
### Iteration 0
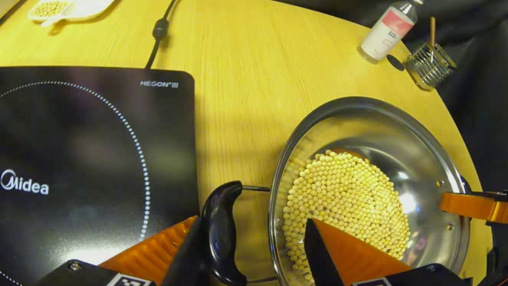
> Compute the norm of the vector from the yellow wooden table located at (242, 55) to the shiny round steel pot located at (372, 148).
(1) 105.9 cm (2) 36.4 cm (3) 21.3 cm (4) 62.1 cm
3
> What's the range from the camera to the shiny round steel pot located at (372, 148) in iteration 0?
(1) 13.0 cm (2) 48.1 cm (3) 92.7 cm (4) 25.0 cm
4

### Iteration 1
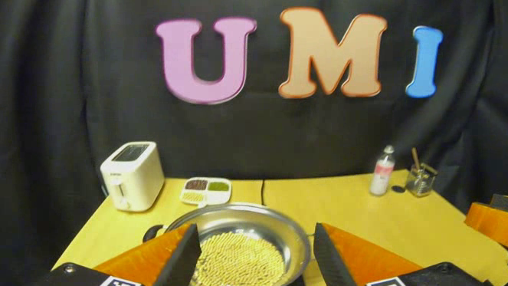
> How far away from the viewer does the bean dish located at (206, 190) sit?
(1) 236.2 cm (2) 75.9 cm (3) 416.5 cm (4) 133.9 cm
2
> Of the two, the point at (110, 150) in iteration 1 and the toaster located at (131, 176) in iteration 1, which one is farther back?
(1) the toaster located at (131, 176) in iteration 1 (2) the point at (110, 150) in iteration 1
2
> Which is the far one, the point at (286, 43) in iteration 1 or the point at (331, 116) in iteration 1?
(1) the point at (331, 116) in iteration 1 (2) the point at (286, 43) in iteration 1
1
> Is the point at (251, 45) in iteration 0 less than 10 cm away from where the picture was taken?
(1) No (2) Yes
1
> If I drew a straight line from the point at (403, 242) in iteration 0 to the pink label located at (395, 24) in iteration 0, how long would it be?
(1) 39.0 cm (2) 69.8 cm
1
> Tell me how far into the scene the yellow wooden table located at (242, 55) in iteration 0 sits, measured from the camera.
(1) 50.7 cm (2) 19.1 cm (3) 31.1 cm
3
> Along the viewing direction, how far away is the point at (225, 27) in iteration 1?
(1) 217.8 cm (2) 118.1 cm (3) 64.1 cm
3
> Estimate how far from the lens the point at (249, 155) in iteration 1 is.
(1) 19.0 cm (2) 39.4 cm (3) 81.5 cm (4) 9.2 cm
3
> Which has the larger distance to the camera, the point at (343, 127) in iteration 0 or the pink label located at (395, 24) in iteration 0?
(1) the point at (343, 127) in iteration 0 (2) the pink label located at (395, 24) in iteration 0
2
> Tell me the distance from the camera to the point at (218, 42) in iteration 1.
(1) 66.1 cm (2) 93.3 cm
1
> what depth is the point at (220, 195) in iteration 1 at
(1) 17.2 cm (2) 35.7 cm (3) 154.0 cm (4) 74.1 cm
4
